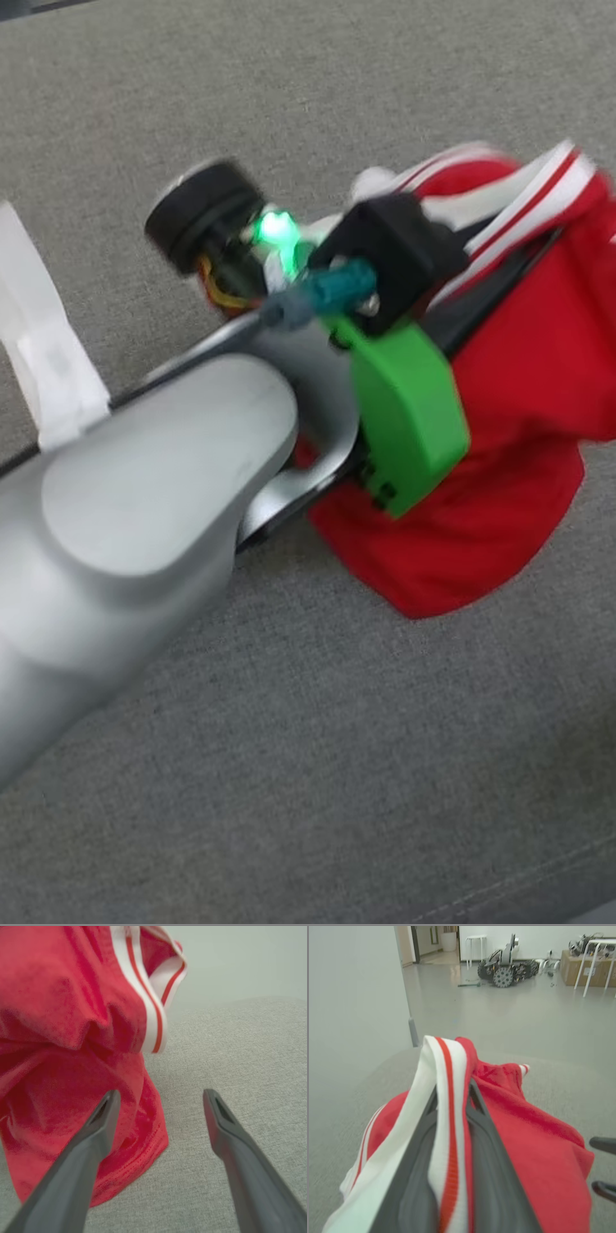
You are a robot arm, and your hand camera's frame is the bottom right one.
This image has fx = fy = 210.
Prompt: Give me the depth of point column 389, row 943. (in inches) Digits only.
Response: 30.4

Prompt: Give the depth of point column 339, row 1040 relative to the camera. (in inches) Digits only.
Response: 25.1

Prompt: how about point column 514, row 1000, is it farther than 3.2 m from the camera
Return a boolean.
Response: false

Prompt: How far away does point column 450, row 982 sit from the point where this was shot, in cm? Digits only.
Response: 246.3

